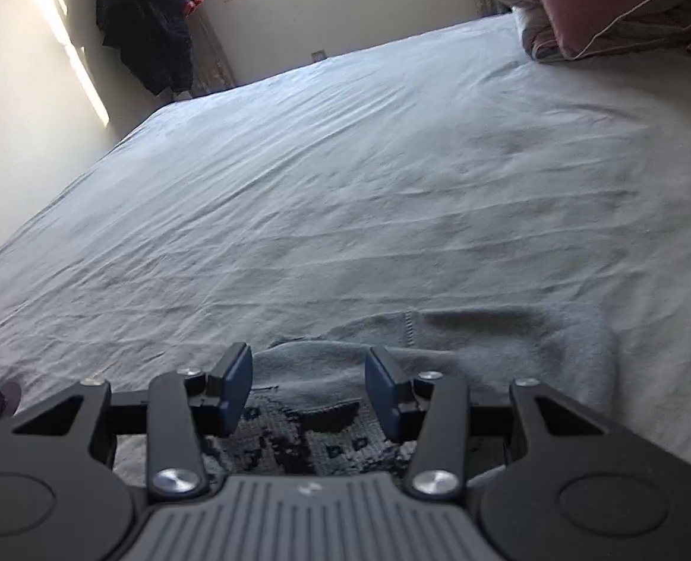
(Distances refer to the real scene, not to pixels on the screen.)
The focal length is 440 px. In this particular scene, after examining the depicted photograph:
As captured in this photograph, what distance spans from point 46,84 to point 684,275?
251.0 cm

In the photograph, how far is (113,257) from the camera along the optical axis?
668 millimetres

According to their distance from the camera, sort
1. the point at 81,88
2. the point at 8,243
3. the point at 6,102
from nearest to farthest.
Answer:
the point at 8,243, the point at 6,102, the point at 81,88

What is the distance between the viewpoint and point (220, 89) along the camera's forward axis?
2.52m

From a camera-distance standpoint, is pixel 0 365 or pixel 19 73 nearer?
pixel 0 365

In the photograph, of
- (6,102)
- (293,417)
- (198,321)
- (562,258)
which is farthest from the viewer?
(6,102)

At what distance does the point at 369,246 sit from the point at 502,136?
0.26 meters

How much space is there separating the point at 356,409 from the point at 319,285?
0.624 ft

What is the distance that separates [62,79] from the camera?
1.82 m

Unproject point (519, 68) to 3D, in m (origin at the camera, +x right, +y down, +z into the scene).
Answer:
(0.352, -0.407, 0.750)

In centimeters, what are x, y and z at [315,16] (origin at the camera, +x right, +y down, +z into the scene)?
(-15.0, -152.3, 222.5)

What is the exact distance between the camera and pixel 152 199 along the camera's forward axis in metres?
0.83

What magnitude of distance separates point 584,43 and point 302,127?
0.58m

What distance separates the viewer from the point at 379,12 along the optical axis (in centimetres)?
212.7

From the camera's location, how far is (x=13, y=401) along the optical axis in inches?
17.14

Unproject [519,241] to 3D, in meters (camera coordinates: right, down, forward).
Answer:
(0.160, -0.034, 0.382)

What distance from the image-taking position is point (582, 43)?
0.59m

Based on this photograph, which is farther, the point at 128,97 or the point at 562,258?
the point at 128,97

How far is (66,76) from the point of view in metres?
1.84

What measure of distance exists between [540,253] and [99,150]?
238.7 centimetres

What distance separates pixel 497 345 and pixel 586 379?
72mm

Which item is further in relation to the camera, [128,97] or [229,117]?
[128,97]

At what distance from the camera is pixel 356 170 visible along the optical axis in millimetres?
614
